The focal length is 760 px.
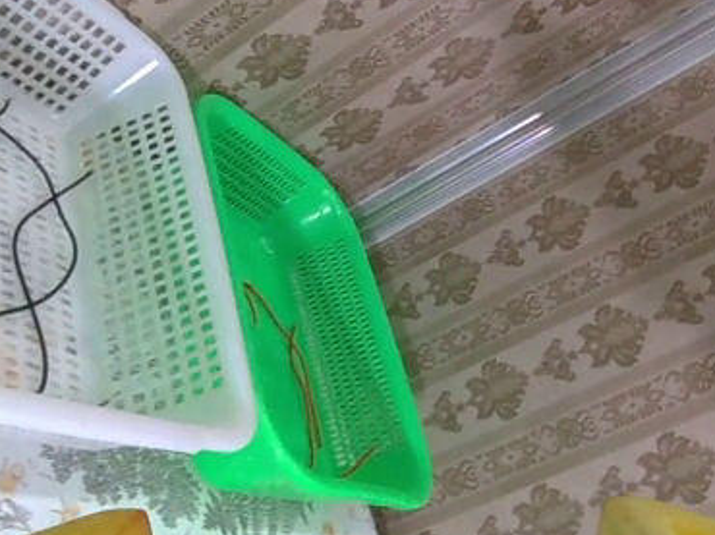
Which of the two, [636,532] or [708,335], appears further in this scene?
[708,335]

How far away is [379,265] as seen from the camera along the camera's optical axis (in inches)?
36.68

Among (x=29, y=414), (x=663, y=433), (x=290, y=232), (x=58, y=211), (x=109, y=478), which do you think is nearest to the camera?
(x=29, y=414)

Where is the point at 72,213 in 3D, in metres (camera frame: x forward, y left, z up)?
(0.571, 0.216, 0.041)

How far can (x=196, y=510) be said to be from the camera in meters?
0.549

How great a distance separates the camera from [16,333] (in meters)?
0.473

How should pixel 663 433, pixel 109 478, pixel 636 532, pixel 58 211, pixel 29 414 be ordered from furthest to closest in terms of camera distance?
pixel 663 433
pixel 58 211
pixel 109 478
pixel 29 414
pixel 636 532

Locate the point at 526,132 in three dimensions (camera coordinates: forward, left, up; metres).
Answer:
(0.857, -0.193, 0.154)

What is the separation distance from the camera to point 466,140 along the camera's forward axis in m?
0.875

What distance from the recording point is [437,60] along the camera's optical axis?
0.749 meters

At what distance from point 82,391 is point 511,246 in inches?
20.18

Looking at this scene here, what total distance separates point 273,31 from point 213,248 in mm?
234

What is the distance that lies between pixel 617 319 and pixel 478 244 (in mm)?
182

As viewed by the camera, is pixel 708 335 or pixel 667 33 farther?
pixel 667 33

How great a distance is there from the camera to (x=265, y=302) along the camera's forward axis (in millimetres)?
770

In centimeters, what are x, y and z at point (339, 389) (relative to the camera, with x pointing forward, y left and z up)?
(76.4, 1.9, -12.3)

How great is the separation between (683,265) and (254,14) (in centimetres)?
48.0

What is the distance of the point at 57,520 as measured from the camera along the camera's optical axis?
1.443 ft

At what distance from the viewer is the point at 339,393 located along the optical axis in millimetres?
762

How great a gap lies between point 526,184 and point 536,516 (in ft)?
1.193

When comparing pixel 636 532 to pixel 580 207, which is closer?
pixel 636 532

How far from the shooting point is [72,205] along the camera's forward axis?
57.4 centimetres

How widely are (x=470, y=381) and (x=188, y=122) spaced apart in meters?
0.423
